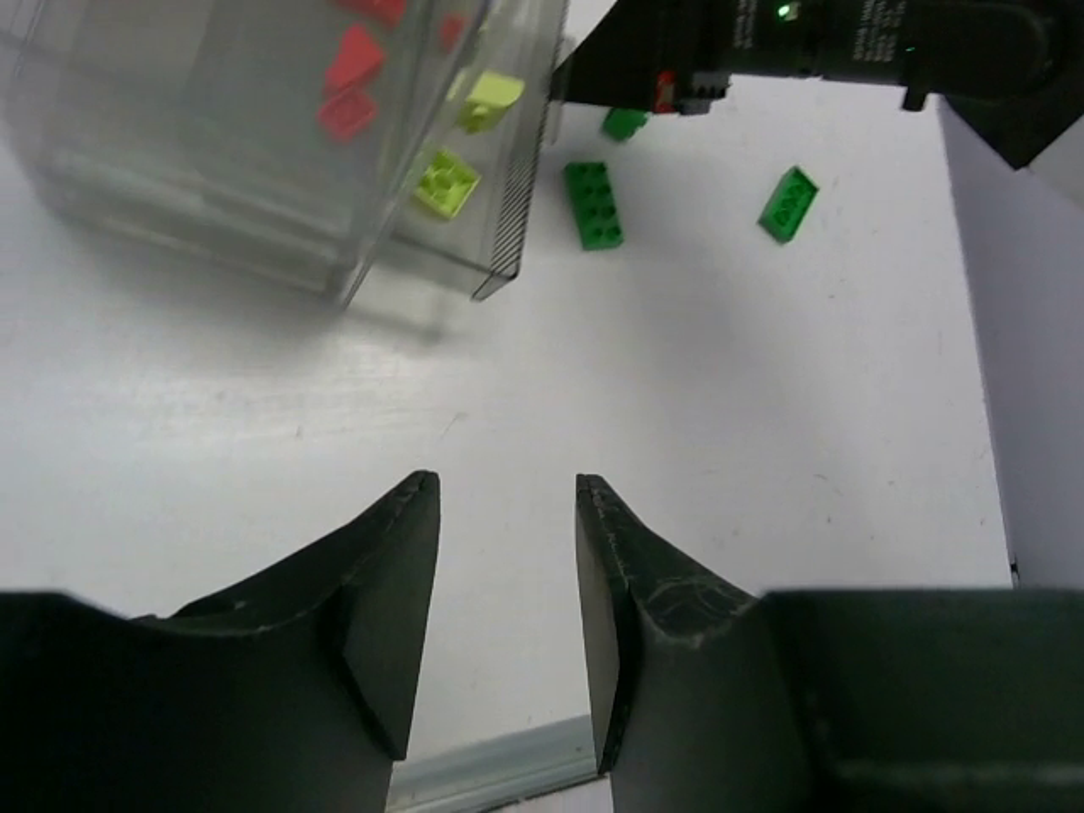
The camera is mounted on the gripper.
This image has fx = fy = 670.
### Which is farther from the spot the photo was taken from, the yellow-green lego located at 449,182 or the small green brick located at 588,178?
small green brick

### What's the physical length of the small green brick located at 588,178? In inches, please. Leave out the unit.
2.6

